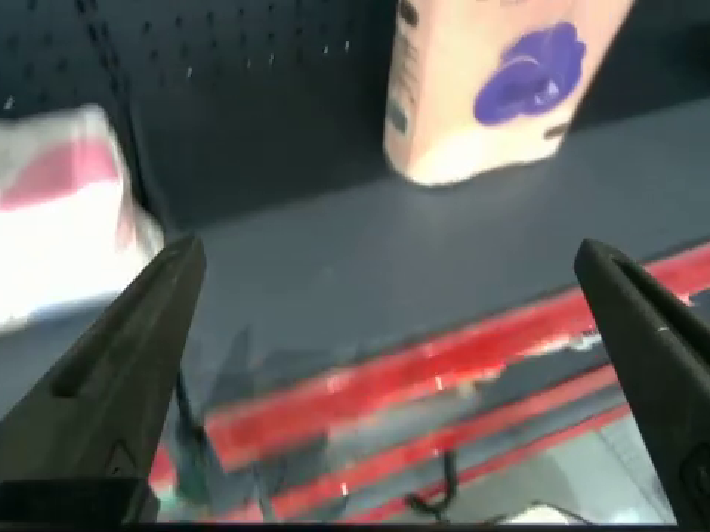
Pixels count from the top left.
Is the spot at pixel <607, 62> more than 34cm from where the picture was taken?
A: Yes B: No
A
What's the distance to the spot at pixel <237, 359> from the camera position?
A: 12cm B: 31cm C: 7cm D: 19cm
B
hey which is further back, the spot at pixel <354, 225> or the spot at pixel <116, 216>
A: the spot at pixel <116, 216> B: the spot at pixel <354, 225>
B
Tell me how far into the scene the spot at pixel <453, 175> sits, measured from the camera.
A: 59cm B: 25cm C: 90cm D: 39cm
D
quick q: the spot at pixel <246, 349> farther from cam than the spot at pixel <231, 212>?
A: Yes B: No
B
